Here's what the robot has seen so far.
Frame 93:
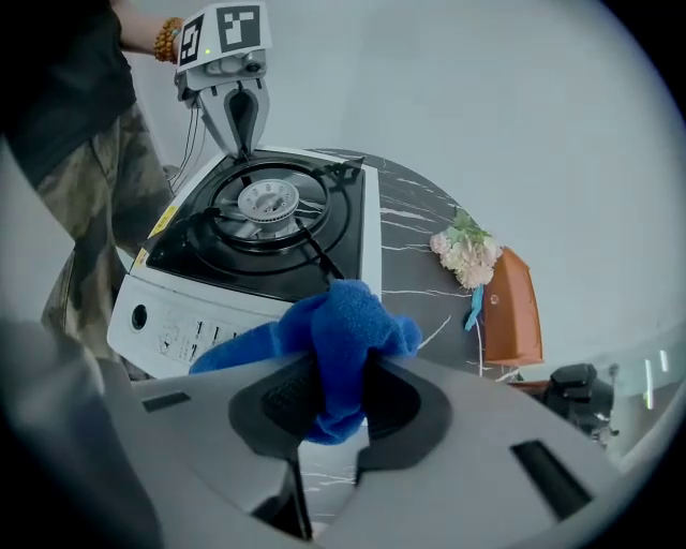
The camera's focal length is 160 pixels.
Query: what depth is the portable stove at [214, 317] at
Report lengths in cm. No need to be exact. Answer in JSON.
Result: {"result_cm": 10}
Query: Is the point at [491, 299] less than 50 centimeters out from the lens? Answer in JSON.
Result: {"result": true}
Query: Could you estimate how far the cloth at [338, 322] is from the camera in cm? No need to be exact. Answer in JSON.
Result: {"result_cm": 9}
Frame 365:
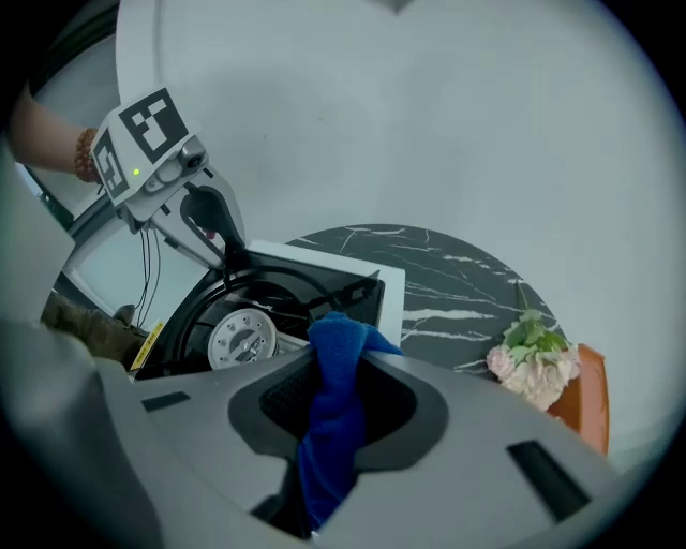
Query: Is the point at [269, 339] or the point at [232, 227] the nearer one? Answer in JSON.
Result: {"result": "point at [269, 339]"}
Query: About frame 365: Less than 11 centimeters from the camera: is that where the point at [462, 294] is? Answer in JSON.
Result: {"result": false}
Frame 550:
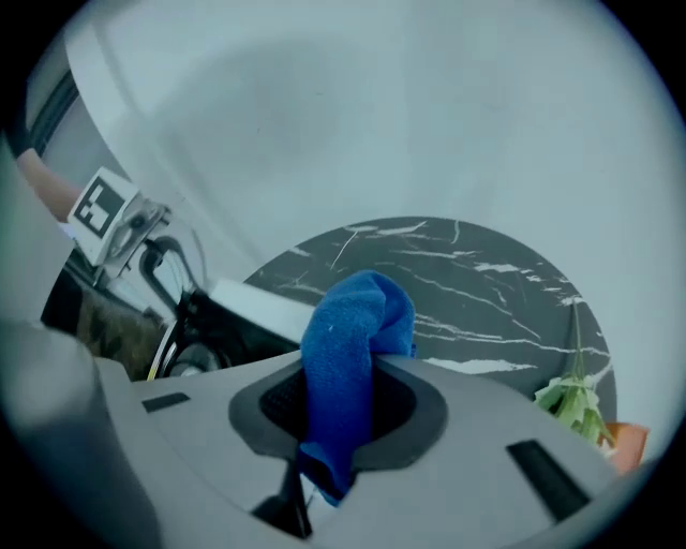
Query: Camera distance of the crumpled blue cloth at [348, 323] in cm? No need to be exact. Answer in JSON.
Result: {"result_cm": 8}
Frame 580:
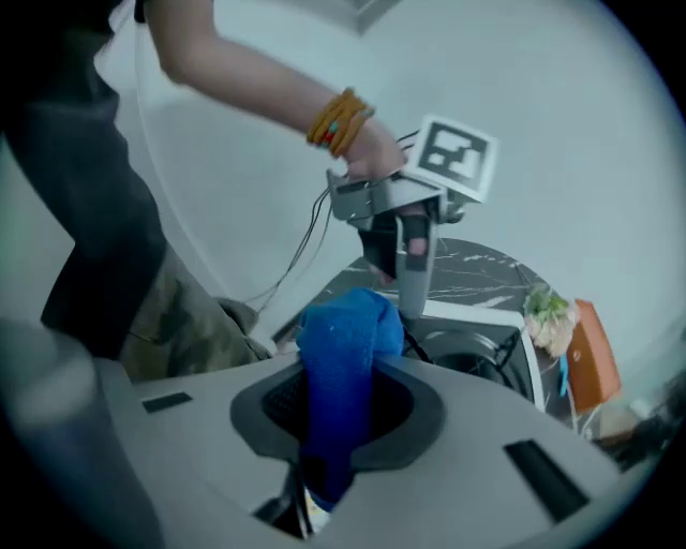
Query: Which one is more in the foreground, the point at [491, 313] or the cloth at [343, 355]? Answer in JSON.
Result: {"result": "cloth at [343, 355]"}
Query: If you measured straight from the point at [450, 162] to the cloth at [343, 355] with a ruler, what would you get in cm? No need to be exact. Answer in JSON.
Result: {"result_cm": 15}
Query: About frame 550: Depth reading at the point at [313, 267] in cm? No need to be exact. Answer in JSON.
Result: {"result_cm": 27}
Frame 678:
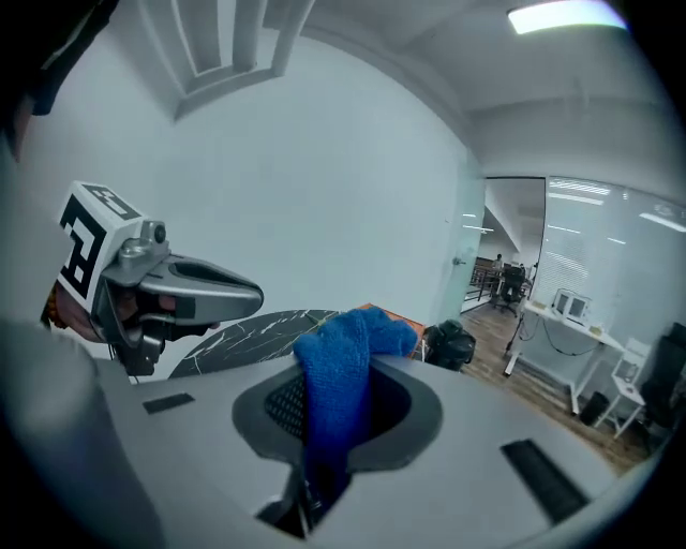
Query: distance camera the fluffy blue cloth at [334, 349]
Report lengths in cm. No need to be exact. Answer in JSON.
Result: {"result_cm": 8}
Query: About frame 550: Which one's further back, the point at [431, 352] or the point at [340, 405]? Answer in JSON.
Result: {"result": "point at [431, 352]"}
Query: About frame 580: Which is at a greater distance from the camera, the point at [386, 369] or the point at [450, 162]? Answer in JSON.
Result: {"result": "point at [450, 162]"}
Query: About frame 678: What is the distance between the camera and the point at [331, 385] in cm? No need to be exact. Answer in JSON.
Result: {"result_cm": 7}
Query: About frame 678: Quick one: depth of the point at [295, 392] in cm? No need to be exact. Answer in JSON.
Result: {"result_cm": 7}
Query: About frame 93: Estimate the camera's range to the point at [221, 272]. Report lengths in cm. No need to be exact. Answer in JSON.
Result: {"result_cm": 12}
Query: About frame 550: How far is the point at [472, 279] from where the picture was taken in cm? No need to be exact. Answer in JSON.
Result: {"result_cm": 20}
